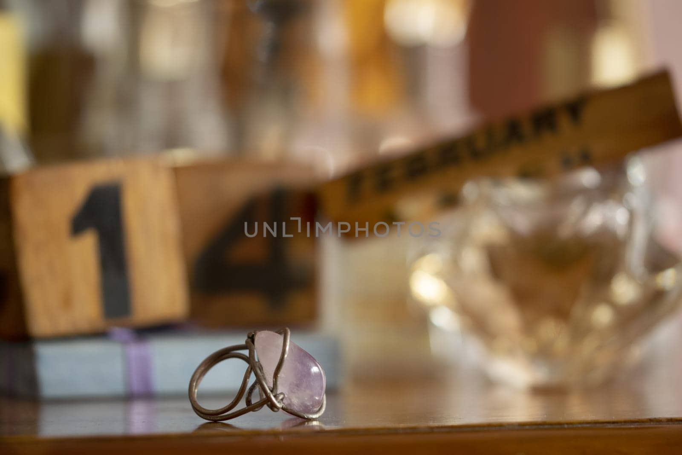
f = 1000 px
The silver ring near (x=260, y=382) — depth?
21.9 centimeters
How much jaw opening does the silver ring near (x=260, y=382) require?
1.8 centimeters
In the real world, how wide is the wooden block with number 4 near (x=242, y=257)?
5.4 centimeters
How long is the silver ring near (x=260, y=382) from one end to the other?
3.0 centimeters
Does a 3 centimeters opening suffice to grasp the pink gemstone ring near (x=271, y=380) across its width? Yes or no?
Yes
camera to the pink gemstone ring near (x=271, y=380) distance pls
22.2 centimeters
